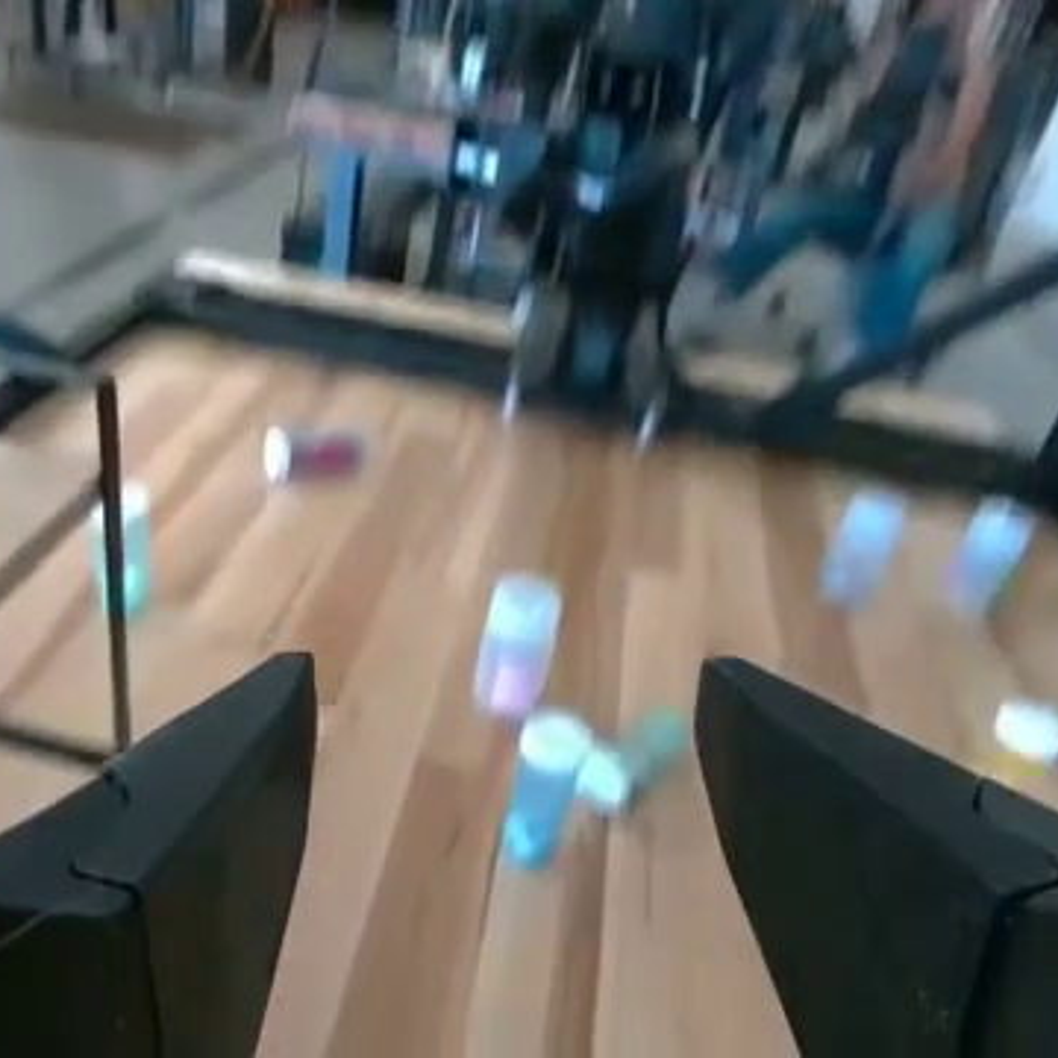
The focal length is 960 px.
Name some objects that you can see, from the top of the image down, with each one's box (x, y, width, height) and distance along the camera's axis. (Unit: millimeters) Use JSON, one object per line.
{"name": "red can", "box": [264, 426, 103, 59], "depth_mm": 613}
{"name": "light blue bottle", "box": [820, 488, 88, 120], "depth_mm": 562}
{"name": "pink bottle", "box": [473, 573, 88, 147], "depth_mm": 430}
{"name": "green bottle", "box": [576, 708, 115, 106], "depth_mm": 415}
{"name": "light blue bottle", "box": [503, 711, 91, 159], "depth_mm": 359}

